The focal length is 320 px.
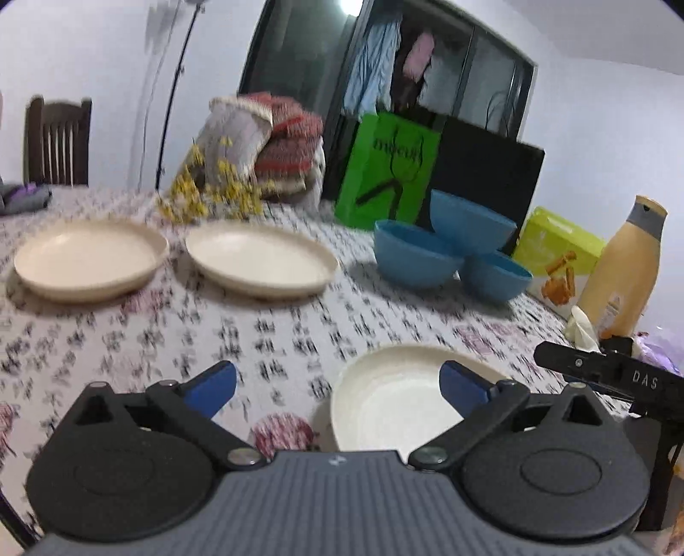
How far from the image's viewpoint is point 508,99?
2.343 metres

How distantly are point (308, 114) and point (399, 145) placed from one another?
2.343 ft

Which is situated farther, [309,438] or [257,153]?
[257,153]

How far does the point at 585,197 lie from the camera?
2.126 m

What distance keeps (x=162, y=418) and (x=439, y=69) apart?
3.527 m

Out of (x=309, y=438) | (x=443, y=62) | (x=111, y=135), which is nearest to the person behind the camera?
(x=309, y=438)

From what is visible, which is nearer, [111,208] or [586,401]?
[586,401]

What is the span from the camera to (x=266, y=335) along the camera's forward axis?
0.295m

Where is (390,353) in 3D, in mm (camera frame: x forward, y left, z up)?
(279, -46, -62)

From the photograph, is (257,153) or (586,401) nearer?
(586,401)

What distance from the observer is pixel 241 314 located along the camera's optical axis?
31.6cm

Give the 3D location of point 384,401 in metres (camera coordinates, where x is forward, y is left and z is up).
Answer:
(0.253, -0.038, -0.098)

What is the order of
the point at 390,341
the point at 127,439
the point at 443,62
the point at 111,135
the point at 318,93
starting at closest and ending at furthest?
the point at 127,439
the point at 390,341
the point at 111,135
the point at 318,93
the point at 443,62

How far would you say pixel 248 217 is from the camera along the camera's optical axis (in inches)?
24.24

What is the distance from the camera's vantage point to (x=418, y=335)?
37.1 centimetres

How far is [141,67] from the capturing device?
125.0 cm

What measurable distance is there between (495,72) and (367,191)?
264.8 centimetres

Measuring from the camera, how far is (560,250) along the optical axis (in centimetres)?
60.4

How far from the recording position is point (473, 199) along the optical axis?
28.39 inches

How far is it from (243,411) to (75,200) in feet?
1.993

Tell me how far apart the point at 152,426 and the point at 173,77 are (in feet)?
6.391

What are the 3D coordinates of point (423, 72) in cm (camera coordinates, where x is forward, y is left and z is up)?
(248.0, -80.7, 201.7)

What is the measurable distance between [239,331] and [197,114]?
1.815m
